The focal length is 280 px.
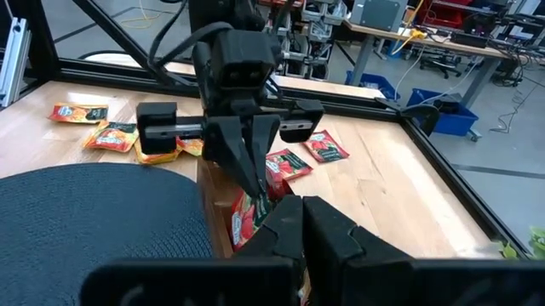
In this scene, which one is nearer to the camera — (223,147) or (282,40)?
(223,147)

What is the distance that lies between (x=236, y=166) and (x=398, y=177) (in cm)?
31.7

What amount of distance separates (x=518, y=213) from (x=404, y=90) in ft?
5.35

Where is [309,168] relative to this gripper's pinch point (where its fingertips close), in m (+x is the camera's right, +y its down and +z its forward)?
(0.044, 0.004, 0.315)

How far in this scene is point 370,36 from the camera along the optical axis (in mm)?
2192

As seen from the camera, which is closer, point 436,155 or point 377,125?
point 436,155

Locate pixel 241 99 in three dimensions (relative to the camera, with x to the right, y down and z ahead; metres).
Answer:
(-0.033, -0.054, 0.270)

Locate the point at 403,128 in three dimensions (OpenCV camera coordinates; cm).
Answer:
(27.9, -5.5, 59.1)

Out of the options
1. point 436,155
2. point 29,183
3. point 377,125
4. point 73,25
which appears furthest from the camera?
point 73,25

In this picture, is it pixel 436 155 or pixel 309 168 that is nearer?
pixel 309 168

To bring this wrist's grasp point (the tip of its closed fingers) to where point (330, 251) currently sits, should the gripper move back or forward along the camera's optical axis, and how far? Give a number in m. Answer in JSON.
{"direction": "back", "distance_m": 0.043}

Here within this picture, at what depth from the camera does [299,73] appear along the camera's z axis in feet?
7.03

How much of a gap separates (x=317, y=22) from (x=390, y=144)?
162.6 centimetres

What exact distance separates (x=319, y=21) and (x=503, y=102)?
2966 millimetres

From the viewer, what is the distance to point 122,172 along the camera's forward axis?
35.8 centimetres

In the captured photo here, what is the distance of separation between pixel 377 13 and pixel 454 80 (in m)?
2.21

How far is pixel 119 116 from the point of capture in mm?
460

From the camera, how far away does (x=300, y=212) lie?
0.08 metres

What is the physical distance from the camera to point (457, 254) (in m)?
0.34

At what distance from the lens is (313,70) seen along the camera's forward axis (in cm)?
216.9

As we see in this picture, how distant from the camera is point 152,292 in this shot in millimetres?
35

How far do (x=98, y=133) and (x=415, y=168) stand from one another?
516mm

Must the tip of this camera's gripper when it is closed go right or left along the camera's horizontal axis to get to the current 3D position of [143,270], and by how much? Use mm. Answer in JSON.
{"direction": "left", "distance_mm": 27}

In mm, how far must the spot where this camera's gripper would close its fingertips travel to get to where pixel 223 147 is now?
155

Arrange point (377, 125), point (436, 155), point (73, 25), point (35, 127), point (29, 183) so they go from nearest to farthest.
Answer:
1. point (29, 183)
2. point (35, 127)
3. point (436, 155)
4. point (377, 125)
5. point (73, 25)

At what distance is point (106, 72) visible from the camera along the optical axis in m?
0.55

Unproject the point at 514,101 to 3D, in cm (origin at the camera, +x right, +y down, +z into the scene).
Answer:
(307.2, -67.4, 345.5)
